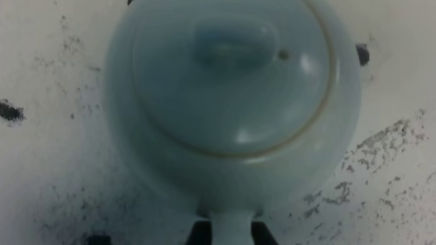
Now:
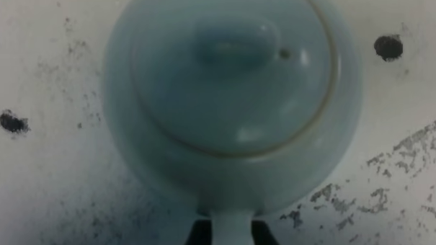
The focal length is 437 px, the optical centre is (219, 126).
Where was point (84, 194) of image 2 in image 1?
[73, 182]
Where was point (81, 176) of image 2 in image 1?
[70, 166]
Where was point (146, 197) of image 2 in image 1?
[130, 186]
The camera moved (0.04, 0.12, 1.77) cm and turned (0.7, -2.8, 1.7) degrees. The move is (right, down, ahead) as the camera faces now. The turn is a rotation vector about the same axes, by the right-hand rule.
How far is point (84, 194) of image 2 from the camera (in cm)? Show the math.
Match in image 1: (73, 182)
Lens distortion: small
With the camera's turn undone = (73, 182) rotated by (-0.7, 2.8, -1.7) degrees = (98, 191)
Disparity in x = 98 − 84 = 14 px
Pixels from centre = 98 − 219 = -121 px
Depth = (focal length × move right − pixels from centre × move ahead) / disparity = (437 × 0.04 − (-121) × 1.77) / 14 = (17.48 − (-214.17)) / 14 = 231.65 / 14 = 16.5 cm
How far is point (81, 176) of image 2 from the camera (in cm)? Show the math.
Match in image 1: (70, 166)
Lens distortion: small
With the camera's turn undone = (70, 166) rotated by (-0.7, 2.8, -1.7) degrees = (95, 175)
Disparity in x = 95 − 81 = 14 px
Pixels from centre = 95 − 219 = -124 px
Depth = (focal length × move right − pixels from centre × move ahead) / disparity = (437 × 0.04 − (-124) × 1.77) / 14 = (17.48 − (-219.48)) / 14 = 236.96 / 14 = 16.9 cm
